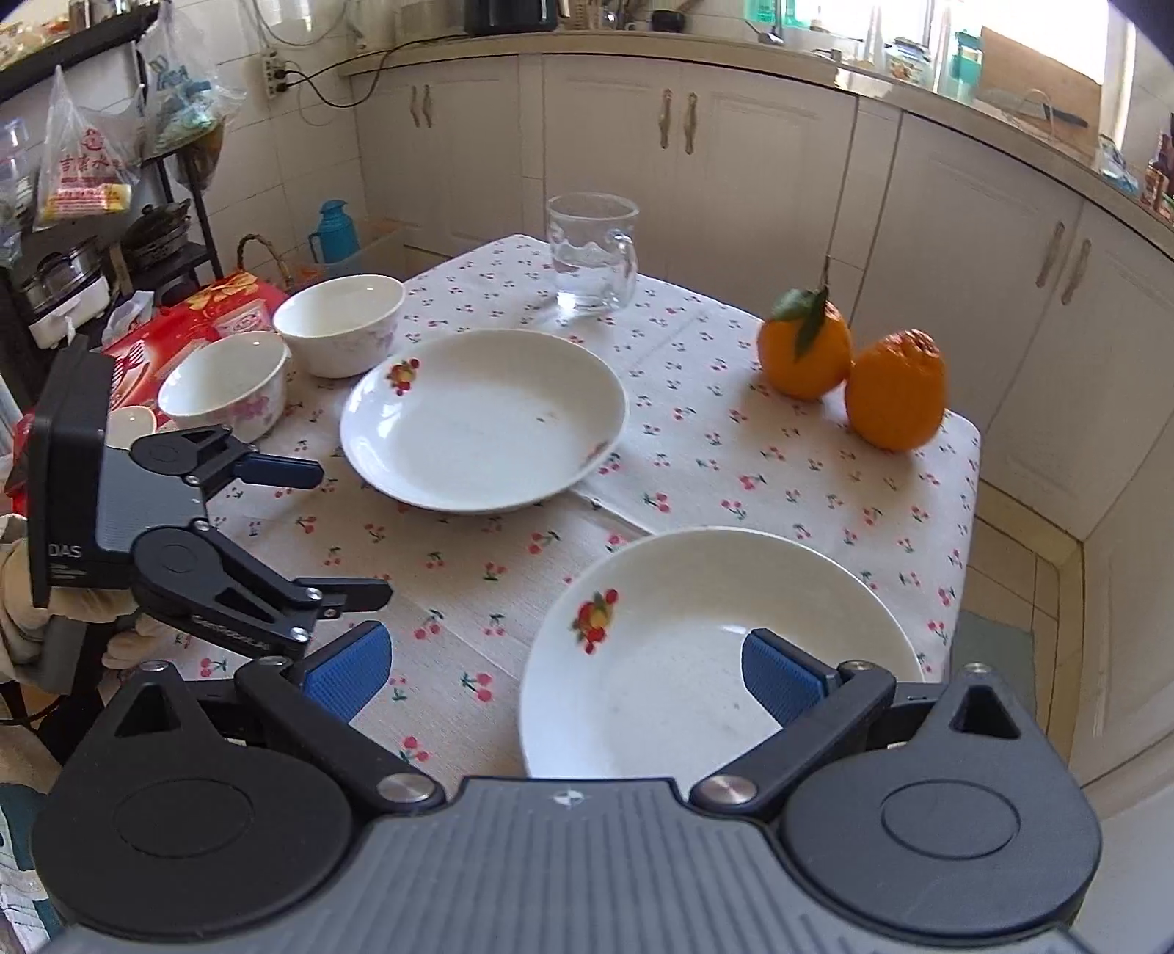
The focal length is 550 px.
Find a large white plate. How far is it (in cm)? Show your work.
Location: (495, 419)
Opposite edges: (341, 421), (624, 421)
Span in the image = 624 - 341 = 283 px
True span ≈ 17.9 cm
Distance = focal length · true span / span in the image = 550 · 17.9 / 283 = 34.8 cm
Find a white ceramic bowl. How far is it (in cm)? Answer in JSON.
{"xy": [230, 382], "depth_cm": 37.8}
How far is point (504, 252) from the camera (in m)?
0.579
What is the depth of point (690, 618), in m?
0.270
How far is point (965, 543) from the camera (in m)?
0.309
